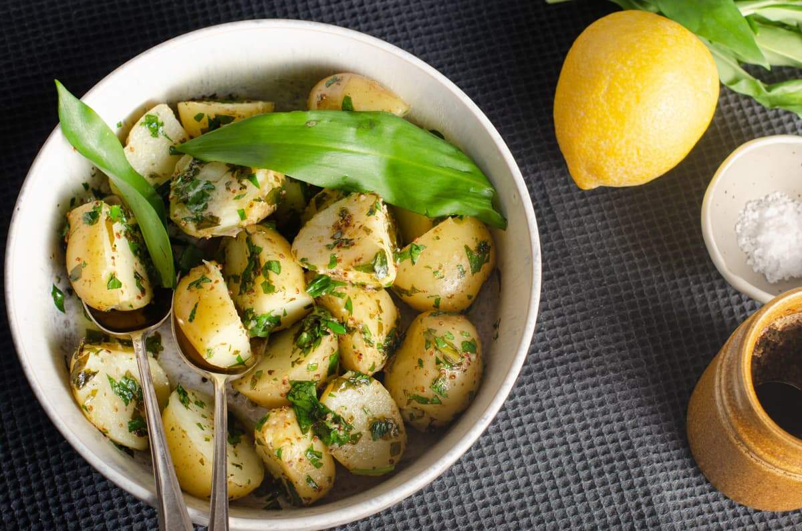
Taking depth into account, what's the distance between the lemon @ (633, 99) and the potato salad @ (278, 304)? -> 18.5 centimeters
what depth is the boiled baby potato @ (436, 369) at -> 46.6 centimeters
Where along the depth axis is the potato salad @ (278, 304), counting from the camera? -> 45.9 centimeters
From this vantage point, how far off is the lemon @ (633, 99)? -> 48.6 centimeters
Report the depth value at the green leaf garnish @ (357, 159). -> 46.6 centimeters
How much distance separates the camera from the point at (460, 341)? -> 47.2 centimeters
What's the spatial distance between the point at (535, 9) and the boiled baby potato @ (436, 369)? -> 21.4 centimeters
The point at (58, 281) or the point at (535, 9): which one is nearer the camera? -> the point at (58, 281)
